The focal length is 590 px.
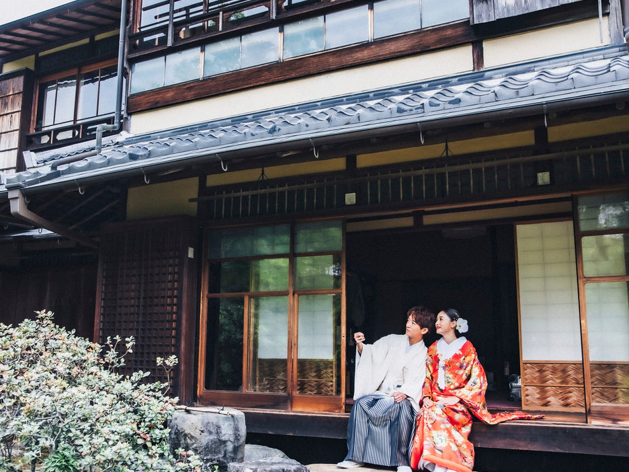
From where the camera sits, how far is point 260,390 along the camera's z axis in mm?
7265

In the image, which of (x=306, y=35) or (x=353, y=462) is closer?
(x=353, y=462)

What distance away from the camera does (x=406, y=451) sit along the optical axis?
5988 millimetres

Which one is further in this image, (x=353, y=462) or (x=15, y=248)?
(x=15, y=248)

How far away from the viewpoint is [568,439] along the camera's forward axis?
571 centimetres

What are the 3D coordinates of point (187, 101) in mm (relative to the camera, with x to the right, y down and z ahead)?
(-1905, -2015, 8835)

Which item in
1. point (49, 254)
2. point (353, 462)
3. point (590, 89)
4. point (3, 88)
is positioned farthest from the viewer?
point (3, 88)

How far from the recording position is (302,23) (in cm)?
816

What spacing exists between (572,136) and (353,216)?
2455mm

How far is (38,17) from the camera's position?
11.5 metres

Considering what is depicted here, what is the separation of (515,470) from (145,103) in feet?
23.5

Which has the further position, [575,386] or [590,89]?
[575,386]

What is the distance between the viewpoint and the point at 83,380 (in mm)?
5257

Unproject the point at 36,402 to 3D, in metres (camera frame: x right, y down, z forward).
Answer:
(-2.21, 1.32, 4.62)

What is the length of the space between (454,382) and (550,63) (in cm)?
358

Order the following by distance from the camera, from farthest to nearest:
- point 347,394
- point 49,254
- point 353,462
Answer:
1. point 49,254
2. point 347,394
3. point 353,462

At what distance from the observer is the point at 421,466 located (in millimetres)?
5863

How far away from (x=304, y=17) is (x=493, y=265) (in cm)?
517

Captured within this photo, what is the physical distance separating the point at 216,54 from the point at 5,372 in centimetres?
552

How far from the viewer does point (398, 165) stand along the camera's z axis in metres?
6.84

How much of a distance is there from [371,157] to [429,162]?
2.37ft

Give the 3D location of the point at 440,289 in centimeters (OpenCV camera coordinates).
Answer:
(250, 106, 1197)

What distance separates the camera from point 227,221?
772cm
